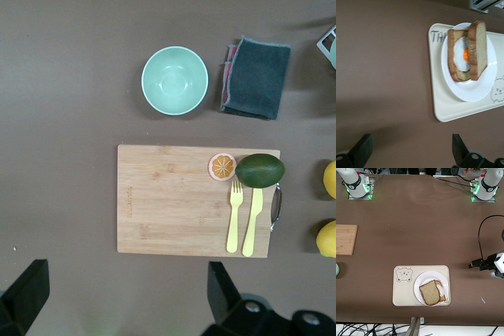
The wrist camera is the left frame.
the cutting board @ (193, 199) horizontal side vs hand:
Right
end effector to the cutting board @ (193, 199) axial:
39.7 centimetres
